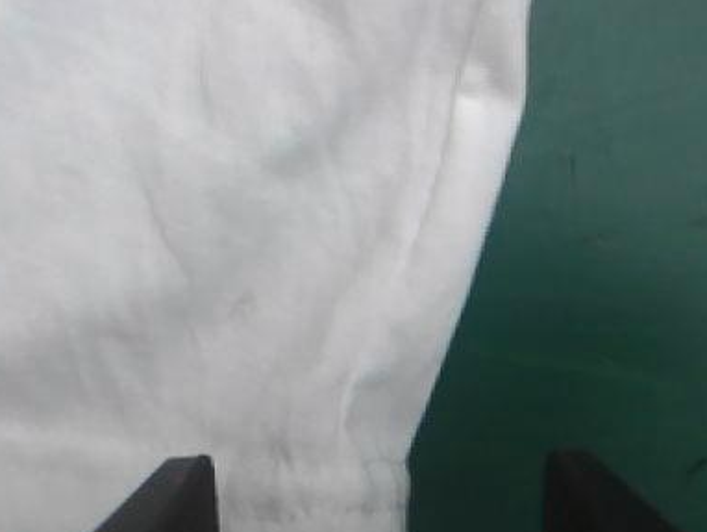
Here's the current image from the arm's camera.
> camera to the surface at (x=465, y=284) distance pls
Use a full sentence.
From the viewpoint of this photo, the surface at (x=465, y=284) is 138 mm away.
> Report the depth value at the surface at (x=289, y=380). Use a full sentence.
Along the camera's viewing axis, the surface at (x=289, y=380) is 142 mm out.
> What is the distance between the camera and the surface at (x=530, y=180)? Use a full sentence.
The surface at (x=530, y=180) has a depth from the camera of 138 mm.
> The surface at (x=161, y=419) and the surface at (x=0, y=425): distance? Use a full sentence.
Measured point to point, the surface at (x=161, y=419) and the surface at (x=0, y=425) are 26 mm apart.
